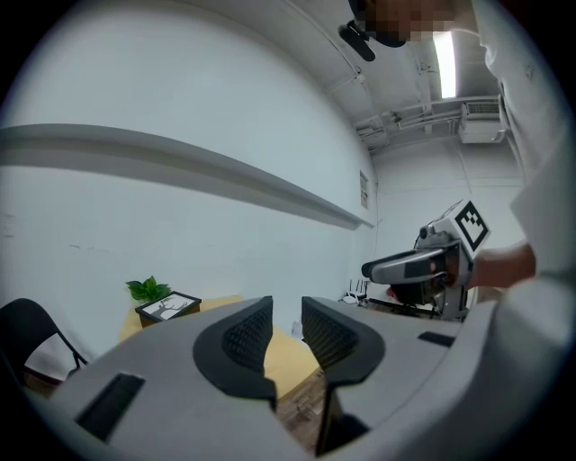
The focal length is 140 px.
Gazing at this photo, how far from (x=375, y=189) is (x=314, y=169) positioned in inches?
87.54

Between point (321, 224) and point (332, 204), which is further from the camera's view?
point (321, 224)

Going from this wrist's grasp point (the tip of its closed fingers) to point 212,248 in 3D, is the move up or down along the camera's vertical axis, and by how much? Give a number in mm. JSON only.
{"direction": "down", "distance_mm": 42}

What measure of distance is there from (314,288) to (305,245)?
491mm

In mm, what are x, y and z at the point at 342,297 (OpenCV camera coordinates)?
(787, 982, 1796)

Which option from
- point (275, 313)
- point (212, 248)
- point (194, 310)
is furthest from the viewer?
point (275, 313)

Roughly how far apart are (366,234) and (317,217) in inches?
58.15

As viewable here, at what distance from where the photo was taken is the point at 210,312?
7.7 centimetres

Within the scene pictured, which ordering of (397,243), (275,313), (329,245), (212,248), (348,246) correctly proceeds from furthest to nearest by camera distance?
(397,243) → (348,246) → (329,245) → (275,313) → (212,248)

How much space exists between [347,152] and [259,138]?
4.657 ft

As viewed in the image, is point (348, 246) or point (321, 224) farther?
point (348, 246)

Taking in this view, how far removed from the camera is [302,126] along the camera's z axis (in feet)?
3.19

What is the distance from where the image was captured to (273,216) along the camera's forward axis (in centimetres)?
96.2

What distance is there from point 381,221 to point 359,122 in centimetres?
189.9

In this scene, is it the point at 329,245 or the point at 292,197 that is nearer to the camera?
the point at 292,197

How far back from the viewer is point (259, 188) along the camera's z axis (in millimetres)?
881

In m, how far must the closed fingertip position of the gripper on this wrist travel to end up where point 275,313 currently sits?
1.07

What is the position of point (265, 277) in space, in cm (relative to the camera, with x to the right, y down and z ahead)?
(-16.6, 33.2, 91.8)

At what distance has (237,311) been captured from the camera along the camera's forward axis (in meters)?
0.08

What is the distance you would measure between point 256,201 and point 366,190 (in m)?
2.10

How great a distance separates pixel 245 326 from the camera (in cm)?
7.5

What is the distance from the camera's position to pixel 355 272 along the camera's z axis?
2060 millimetres

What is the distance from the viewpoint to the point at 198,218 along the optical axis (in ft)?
2.07

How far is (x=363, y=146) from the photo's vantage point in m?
2.20

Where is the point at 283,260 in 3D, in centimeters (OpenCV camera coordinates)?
(-3.7, 23.3, 103.4)

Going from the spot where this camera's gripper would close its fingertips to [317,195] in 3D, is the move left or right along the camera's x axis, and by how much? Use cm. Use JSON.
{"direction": "right", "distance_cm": 22.3}

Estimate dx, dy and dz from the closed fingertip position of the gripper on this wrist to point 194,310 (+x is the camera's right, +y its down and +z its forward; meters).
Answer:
(-0.375, 0.258, 0.314)
